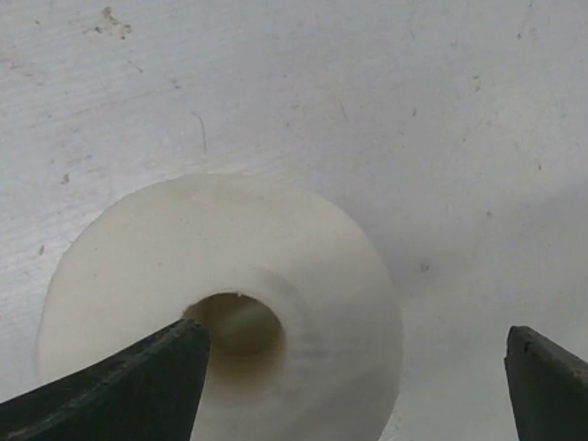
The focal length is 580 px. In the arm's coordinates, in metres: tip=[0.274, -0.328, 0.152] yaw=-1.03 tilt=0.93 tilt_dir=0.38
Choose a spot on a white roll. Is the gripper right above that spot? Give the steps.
White roll: pixel (232, 249)
Going straight down, the gripper lands at: (334, 326)
Error right in the picture ≈ -0.032 m
Error up in the picture ≈ 0.023 m
Picture right, in the arm's axes = (cos(yaw), sin(yaw)) = (cos(-1.03), sin(-1.03)) = (0.515, -0.857)
Picture up, in the arm's axes = (-sin(yaw), cos(yaw)) = (0.857, 0.515)
Move = error right · picture right + error up · picture up = -0.032 · (0.515, -0.857) + 0.023 · (0.857, 0.515) = (0.003, 0.039) m
Goal = tip + move = (0.274, -0.328) + (0.003, 0.039) = (0.277, -0.289) m
Length of the move = √(0.003² + 0.039²) = 0.039 m
Lined up (within 0.02 m)? 0.039 ≥ 0.02, so no
